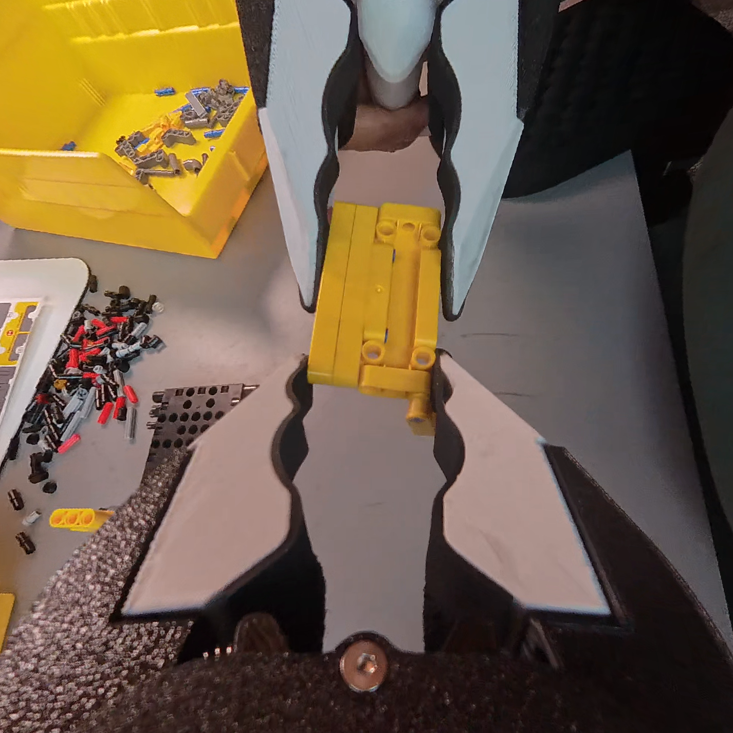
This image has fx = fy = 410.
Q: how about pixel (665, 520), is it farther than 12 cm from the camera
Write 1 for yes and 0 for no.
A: 1
